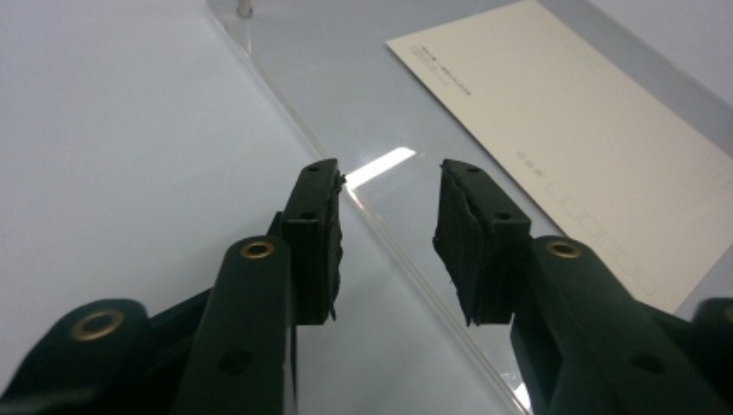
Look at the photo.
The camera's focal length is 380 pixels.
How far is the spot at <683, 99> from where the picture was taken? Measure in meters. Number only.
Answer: 0.239
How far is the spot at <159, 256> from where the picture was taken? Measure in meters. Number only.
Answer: 0.127
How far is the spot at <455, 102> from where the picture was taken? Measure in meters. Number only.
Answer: 0.193
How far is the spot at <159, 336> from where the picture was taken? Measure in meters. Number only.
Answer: 0.065
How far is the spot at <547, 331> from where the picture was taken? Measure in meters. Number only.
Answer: 0.070
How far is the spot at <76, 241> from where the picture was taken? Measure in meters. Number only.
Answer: 0.124
